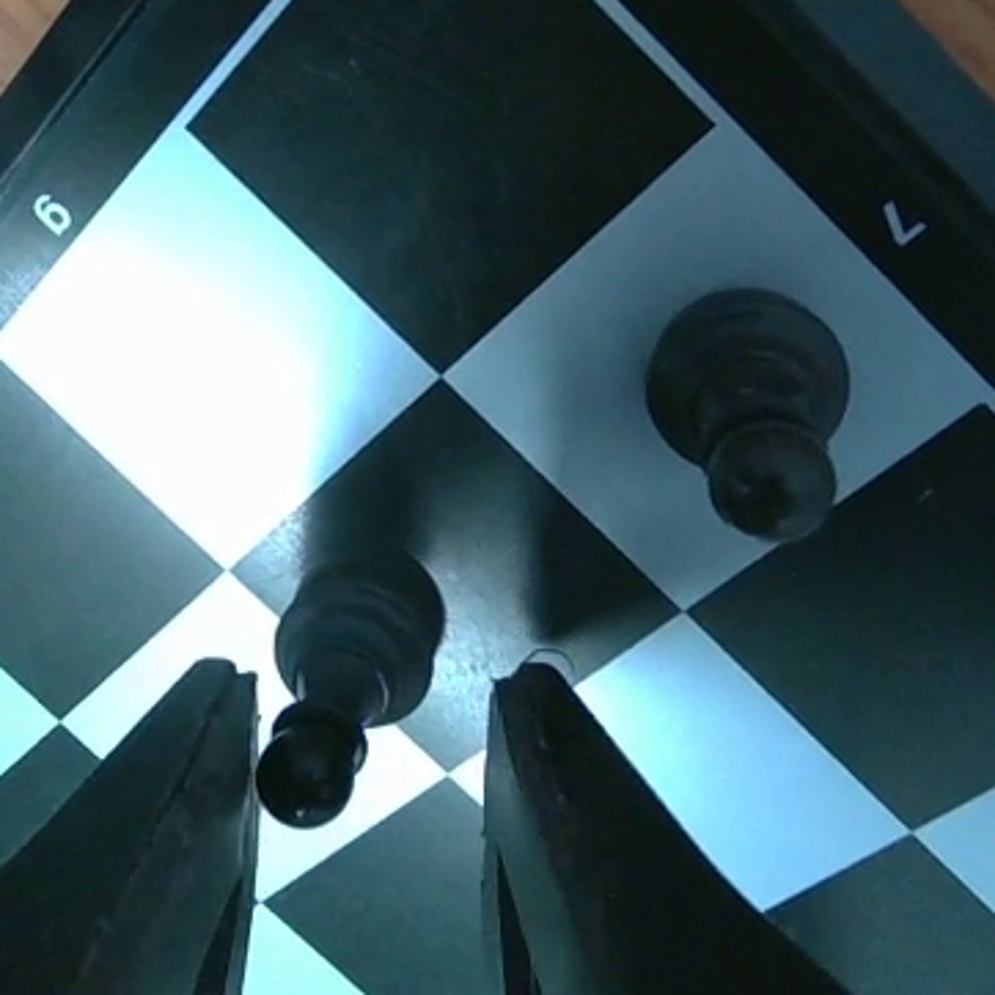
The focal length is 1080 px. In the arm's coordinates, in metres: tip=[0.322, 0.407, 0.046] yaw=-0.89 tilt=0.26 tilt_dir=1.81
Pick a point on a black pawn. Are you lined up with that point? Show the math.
Black pawn: at (347, 658)
Going straight down, the gripper lands at: (381, 720)
Error right in the image ≈ -0.005 m
Error up in the image ≈ 0.003 m
Image right, in the arm's axes = (cos(yaw), sin(yaw)) = (cos(-0.89), sin(-0.89)) = (0.629, -0.777)
Image up, in the arm's axes = (-sin(yaw), cos(yaw)) = (0.777, 0.629)
Move = error right × image right + error up × image up = -0.005 × (0.629, -0.777) + 0.003 × (0.777, 0.629) = (-0.001, 0.006) m
New position = tip + move = (0.322, 0.407) + (-0.001, 0.006) = (0.321, 0.413) m
Length of the move = √((-0.001)² + 0.006²) = 0.006 m
Lined up (within 0.02 m)? 0.006 < 0.02, so yes
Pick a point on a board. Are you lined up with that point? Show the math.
Board: at (397, 122)
Going straight down, the gripper lands at: (381, 720)
Error right in the image ≈ -0.003 m
Error up in the image ≈ 0.051 m
Image right, in the arm's axes = (cos(yaw), sin(yaw)) = (cos(-0.89), sin(-0.89)) = (0.629, -0.777)
Image up, in the arm's axes = (-sin(yaw), cos(yaw)) = (0.777, 0.629)
Move = error right × image right + error up × image up = -0.003 × (0.629, -0.777) + 0.051 × (0.777, 0.629) = (0.038, 0.034) m
New position = tip + move = (0.322, 0.407) + (0.038, 0.034) = (0.360, 0.441) m
Length of the move = √(0.038² + 0.034²) = 0.051 m
Lined up (within 0.02 m)? 0.051 ≥ 0.02, so no
